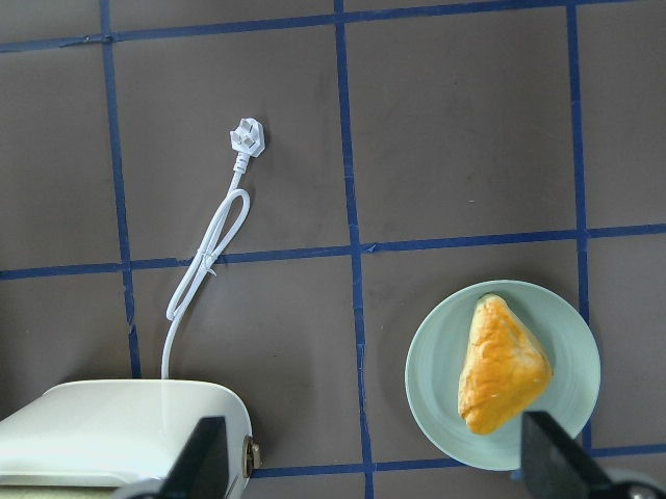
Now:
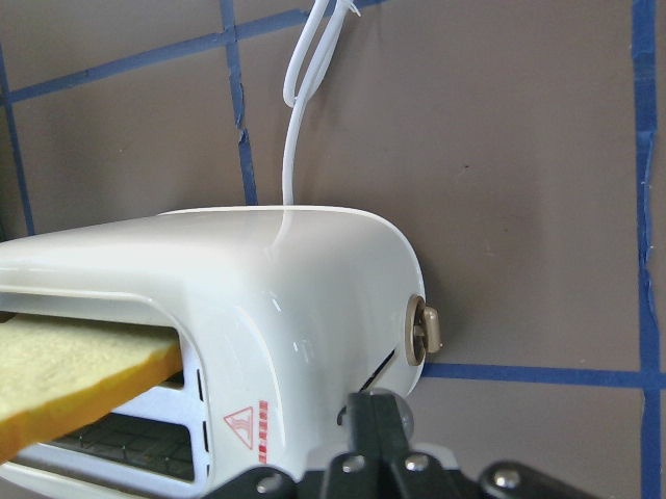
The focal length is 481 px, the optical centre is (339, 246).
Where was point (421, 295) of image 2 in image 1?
[250, 435]
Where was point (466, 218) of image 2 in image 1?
[275, 385]
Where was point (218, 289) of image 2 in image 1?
[156, 468]
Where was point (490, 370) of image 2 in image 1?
[289, 470]
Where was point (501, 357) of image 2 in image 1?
[294, 462]
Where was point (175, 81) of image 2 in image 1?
[80, 289]
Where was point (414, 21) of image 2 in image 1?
[246, 277]
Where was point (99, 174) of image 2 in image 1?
[3, 347]
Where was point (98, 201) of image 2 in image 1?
[0, 367]
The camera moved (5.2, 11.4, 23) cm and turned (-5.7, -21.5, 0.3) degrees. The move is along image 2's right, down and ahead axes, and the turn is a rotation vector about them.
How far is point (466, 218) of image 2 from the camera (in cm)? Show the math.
Match in image 1: (275, 385)
Lens distortion: small
Corrected for the turn = (275, 385) rotated by (5.7, 21.5, -0.3) degrees = (458, 336)
Shift in y = 336 - 218 = 118 px
Pixels from centre = 336 - 246 = 90 px
Depth = (focal length · move down - pixels from centre · move ahead) / shift = (481 · 11.4 - 90 · 23) / 118 = (5483.4 - 2070) / 118 = 3413.4 / 118 = 28.9 cm
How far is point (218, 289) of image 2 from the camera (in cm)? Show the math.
Match in image 1: (156, 468)
Lens distortion: small
Corrected for the turn = (156, 468) rotated by (5.7, 21.5, -0.3) degrees = (349, 400)
Shift in x = 349 - 218 = 131 px
Pixels from centre = 349 - 339 = 10 px
Depth = (focal length · move right - pixels from centre · move ahead) / shift = (481 · 5.2 - 10 · 23) / 131 = (2501.2 - 230) / 131 = 2271.2 / 131 = 17.3 cm
